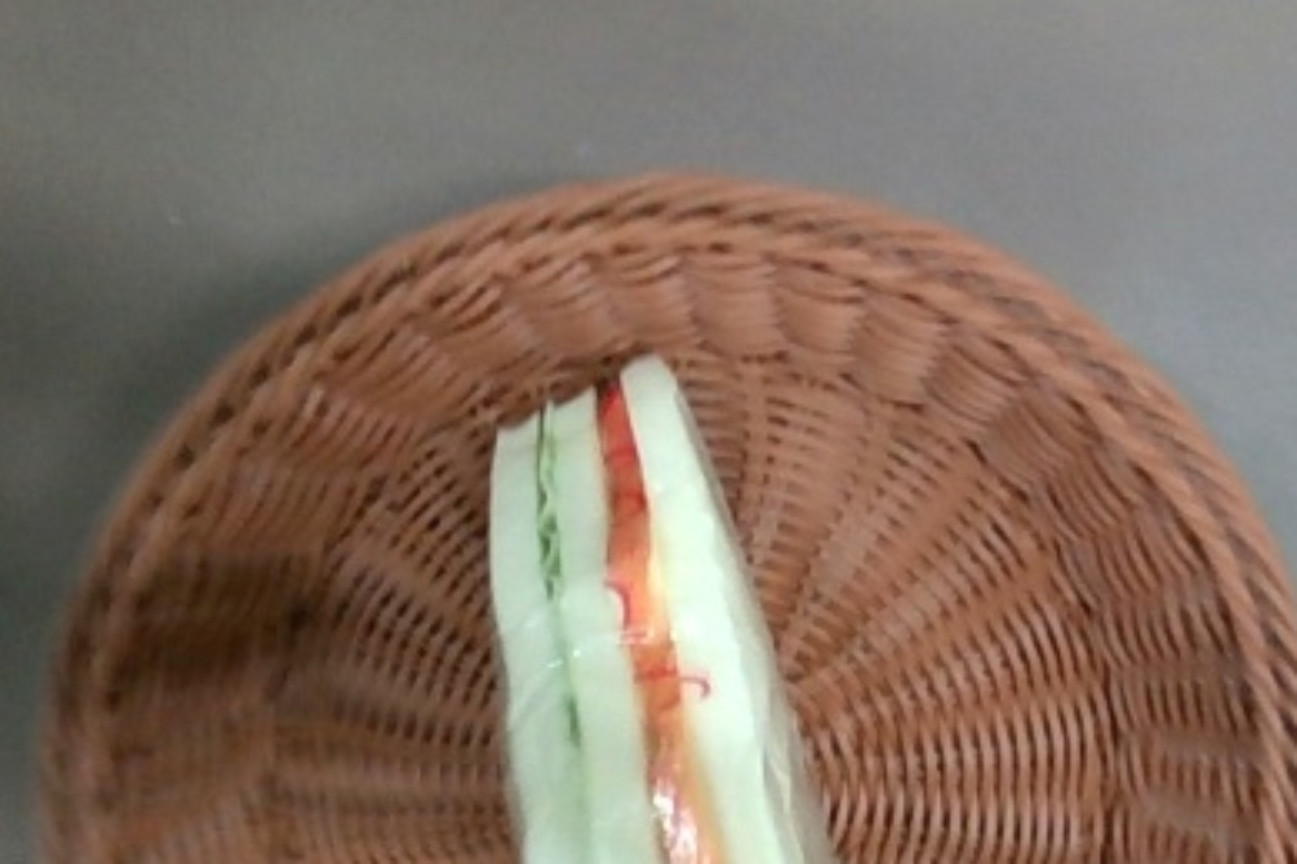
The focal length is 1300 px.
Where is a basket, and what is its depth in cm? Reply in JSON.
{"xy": [1071, 598], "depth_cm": 33.3}
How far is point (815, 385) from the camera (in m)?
0.32
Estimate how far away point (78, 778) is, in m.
0.29
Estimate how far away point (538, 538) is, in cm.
27.9
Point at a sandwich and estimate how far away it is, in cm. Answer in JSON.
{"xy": [641, 732], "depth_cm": 24.5}
